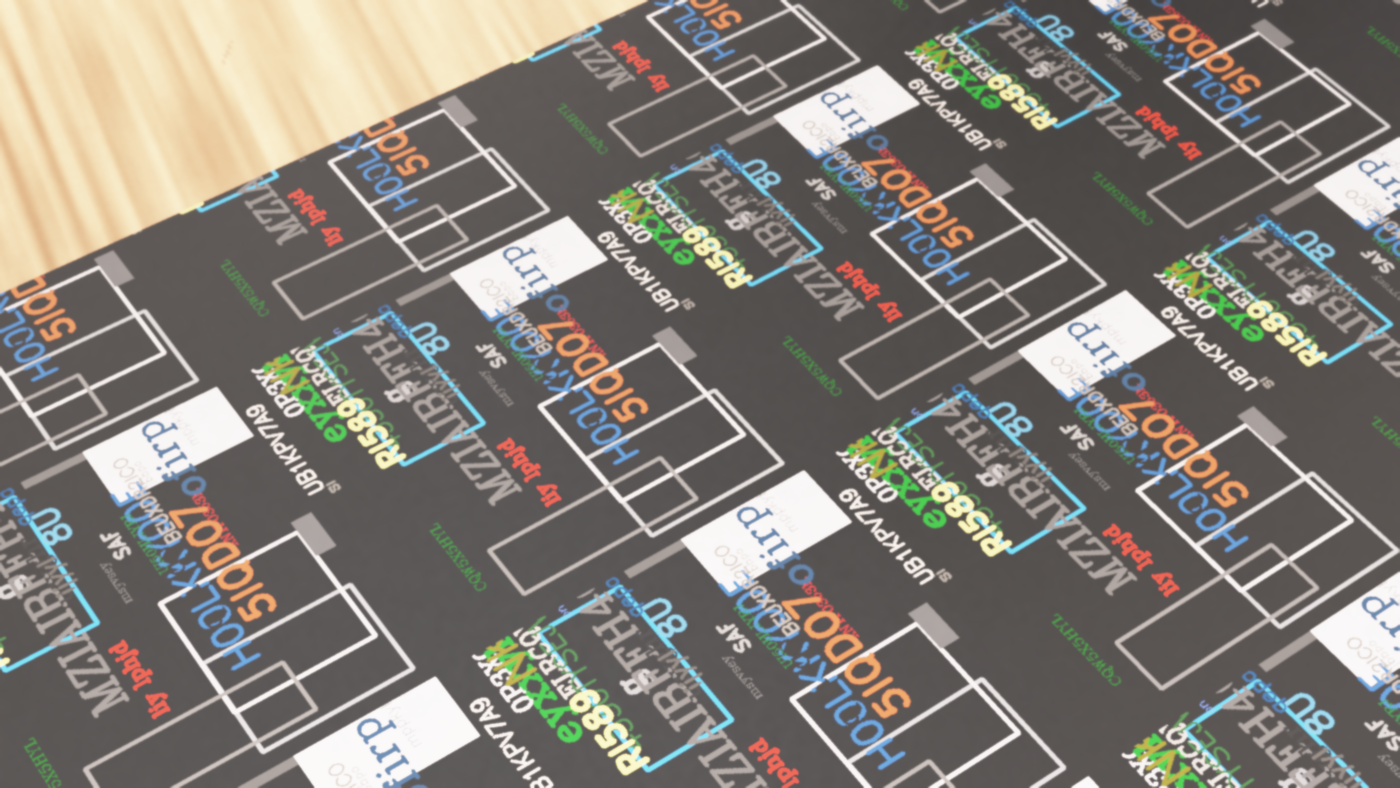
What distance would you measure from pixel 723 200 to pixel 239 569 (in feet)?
0.288

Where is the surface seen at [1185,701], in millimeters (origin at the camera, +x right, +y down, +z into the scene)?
(58, 36, 286)

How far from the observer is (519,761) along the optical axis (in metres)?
0.280

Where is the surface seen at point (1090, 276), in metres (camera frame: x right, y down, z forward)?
(0.053, -0.016, 0.331)

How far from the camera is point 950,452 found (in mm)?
310

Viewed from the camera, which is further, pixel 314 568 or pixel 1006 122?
pixel 1006 122

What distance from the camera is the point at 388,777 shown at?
0.913 ft

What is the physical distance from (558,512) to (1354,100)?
0.450 feet

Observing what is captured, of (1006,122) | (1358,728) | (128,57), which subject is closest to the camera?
(1358,728)

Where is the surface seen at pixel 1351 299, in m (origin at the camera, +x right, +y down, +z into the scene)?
(0.089, -0.013, 0.328)

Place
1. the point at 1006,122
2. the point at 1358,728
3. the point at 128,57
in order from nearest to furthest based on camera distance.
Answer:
the point at 1358,728, the point at 1006,122, the point at 128,57

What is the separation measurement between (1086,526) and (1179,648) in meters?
0.021

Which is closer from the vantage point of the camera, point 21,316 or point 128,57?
point 21,316

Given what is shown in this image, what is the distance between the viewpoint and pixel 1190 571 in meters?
0.299

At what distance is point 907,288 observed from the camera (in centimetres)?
32.9

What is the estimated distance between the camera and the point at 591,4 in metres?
0.387

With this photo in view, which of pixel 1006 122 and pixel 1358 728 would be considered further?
pixel 1006 122

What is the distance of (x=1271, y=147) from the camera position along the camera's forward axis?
0.347m

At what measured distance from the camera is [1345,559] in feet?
0.985

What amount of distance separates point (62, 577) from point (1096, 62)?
0.547ft

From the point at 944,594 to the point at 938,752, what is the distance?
23mm

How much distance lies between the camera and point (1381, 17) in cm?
36.6
